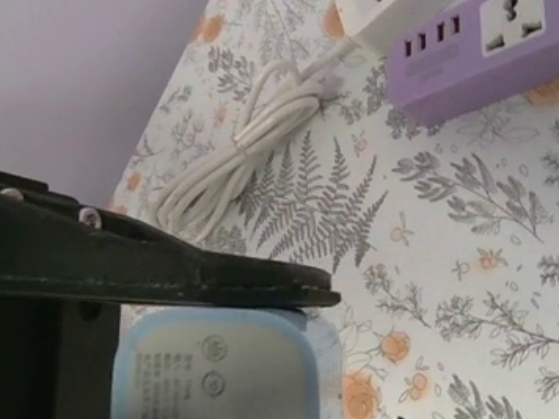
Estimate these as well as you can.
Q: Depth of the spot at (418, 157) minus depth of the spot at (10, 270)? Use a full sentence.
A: The range offset of the spot at (418, 157) beyond the spot at (10, 270) is 29.6cm.
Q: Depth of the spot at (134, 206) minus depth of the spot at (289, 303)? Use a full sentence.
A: The range offset of the spot at (134, 206) beyond the spot at (289, 303) is 54.3cm.
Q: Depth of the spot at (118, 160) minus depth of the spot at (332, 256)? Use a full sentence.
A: The range offset of the spot at (118, 160) beyond the spot at (332, 256) is 29.6cm.
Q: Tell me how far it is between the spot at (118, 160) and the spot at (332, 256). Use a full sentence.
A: The distance from the spot at (118, 160) to the spot at (332, 256) is 37.1cm.
